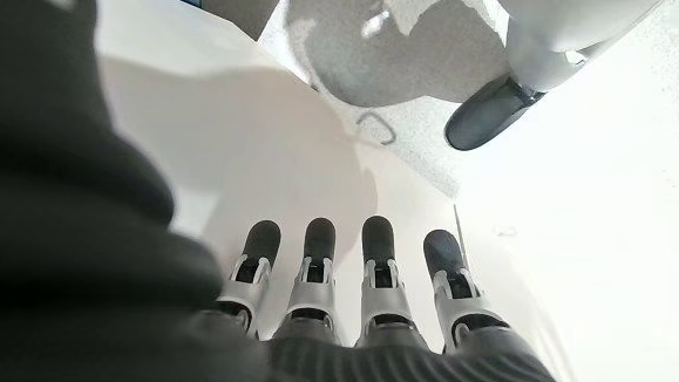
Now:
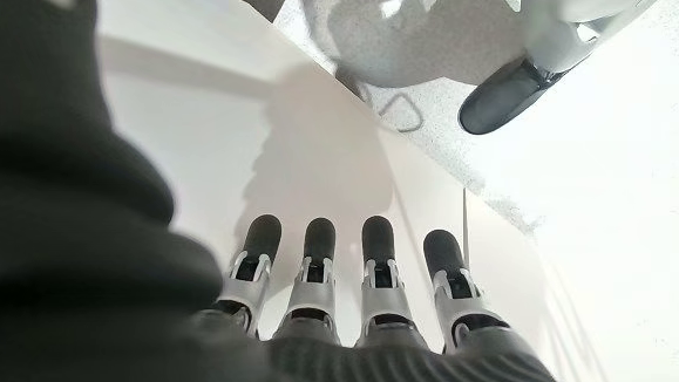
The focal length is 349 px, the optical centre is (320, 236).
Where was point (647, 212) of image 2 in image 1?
[630, 223]
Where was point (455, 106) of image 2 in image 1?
[441, 122]
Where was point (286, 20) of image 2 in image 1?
[270, 39]
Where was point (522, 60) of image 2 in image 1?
[506, 78]
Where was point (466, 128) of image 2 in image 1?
[452, 144]
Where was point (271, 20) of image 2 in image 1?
[255, 39]
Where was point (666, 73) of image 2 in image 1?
[643, 89]
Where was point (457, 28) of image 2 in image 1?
[441, 47]
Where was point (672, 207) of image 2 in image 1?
[654, 218]
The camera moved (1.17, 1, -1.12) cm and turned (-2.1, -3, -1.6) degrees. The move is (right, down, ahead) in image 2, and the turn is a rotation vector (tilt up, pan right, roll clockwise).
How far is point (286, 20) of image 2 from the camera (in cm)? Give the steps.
Same point in image 1: (270, 39)
Lens distortion: small
With the camera's turn undone = (270, 39) rotated by (2.1, 3, 1.6) degrees = (293, 22)
Parallax in x = 293 − 286 = 7 px, too small to triangulate
Depth by eye ≈ 54.1 cm
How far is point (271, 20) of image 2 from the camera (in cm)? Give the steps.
Same point in image 1: (255, 39)
Lens distortion: small
With the camera's turn undone = (255, 39) rotated by (2.1, 3, 1.6) degrees = (278, 22)
Parallax in x = 278 − 271 = 7 px, too small to triangulate
Depth by eye ≈ 54.7 cm
